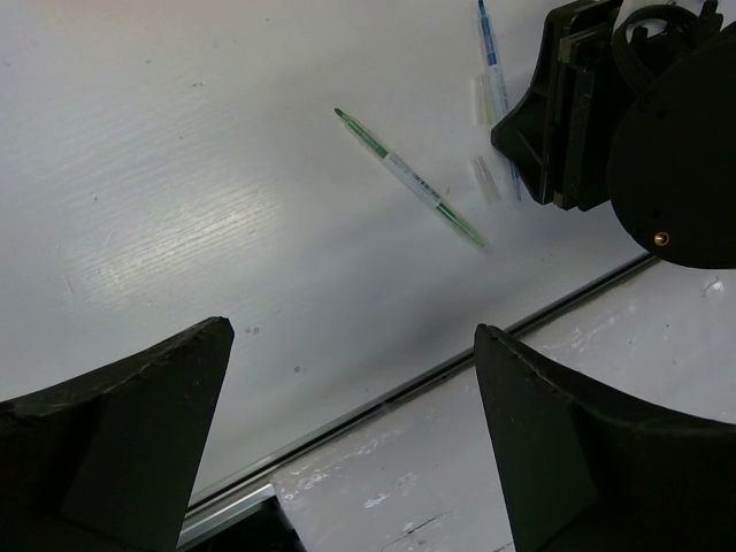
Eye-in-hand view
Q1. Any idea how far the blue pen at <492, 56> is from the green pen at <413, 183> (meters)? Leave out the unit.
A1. 0.105

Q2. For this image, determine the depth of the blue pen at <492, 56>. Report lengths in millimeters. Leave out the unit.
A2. 310

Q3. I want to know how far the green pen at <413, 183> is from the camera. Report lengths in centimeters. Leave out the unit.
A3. 30.7

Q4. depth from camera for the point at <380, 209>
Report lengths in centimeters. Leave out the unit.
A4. 30.8

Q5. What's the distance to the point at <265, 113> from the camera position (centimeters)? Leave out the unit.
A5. 28.9

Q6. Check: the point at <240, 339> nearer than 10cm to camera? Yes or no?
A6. No

